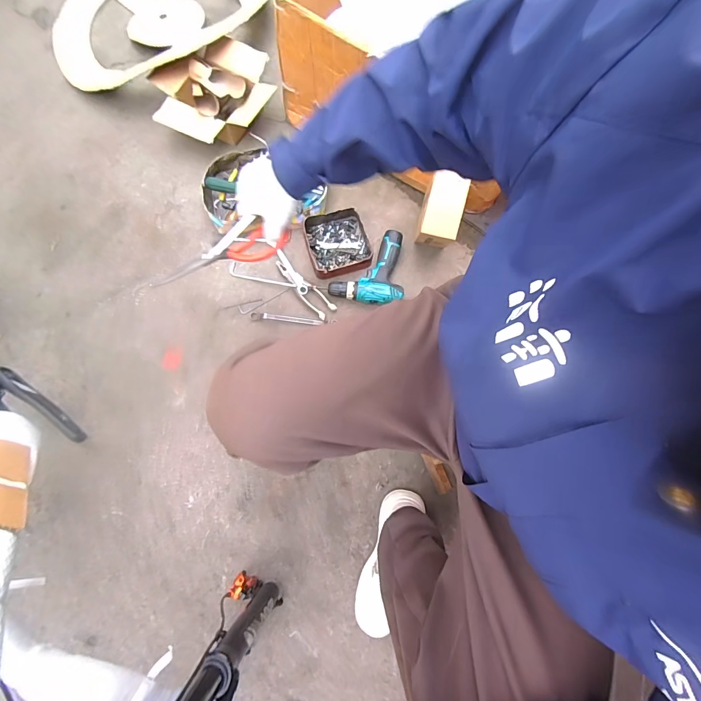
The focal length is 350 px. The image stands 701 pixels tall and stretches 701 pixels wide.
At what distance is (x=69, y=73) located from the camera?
3.406 feet

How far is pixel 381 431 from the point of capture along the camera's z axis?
1.326 feet

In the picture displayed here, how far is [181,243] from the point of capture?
3.053 feet

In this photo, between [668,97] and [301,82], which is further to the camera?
[301,82]

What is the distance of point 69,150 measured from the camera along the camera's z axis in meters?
0.996

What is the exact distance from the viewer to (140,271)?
35.74 inches

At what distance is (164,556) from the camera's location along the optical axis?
0.761 m

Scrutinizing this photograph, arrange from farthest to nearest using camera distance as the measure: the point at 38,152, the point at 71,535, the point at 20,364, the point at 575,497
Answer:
the point at 38,152, the point at 20,364, the point at 71,535, the point at 575,497

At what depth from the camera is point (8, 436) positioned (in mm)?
579

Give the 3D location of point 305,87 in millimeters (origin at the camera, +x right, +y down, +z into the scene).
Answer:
(-112, -662, 893)

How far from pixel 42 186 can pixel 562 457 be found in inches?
51.26

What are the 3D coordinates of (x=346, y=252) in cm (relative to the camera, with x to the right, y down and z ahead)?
(-1.1, -25.7, 92.7)

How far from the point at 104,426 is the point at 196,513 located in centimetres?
29.4

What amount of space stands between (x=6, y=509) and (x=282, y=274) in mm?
666

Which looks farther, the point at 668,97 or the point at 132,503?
the point at 132,503

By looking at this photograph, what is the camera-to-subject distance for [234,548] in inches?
30.53

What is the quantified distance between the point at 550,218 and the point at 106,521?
3.214ft

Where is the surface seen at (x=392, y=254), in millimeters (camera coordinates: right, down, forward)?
(107, -243, 894)

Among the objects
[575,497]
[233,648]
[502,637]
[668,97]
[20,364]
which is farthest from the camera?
[20,364]

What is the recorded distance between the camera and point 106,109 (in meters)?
1.027

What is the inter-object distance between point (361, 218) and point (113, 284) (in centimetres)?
66.2

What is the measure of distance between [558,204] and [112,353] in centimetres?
95.4

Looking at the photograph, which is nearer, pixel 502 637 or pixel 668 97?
pixel 668 97
